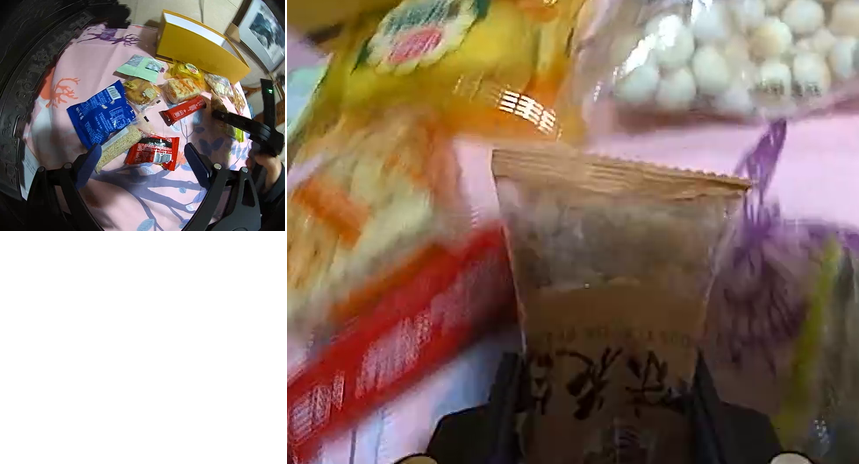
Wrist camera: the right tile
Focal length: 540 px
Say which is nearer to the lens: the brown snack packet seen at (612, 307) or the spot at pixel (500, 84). brown snack packet seen at (612, 307)
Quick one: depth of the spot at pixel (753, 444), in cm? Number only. 8.3
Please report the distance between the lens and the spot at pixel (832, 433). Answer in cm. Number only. 10.1
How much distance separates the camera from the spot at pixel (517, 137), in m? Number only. 0.176
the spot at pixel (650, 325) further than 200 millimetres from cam No.
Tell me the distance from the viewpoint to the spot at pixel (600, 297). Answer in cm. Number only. 10.2
